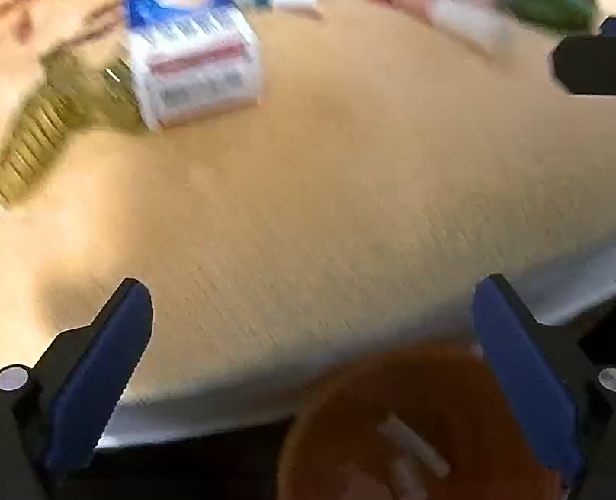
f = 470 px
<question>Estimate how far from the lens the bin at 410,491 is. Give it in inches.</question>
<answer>20.9 inches</answer>
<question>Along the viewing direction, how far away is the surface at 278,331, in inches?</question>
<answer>6.7 inches</answer>
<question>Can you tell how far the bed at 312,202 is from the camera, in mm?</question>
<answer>168 millimeters</answer>
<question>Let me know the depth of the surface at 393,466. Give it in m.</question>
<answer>0.547 meters</answer>
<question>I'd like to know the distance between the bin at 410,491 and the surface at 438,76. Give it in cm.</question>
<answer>51.9 centimeters</answer>
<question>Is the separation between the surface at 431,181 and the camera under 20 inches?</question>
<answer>yes</answer>
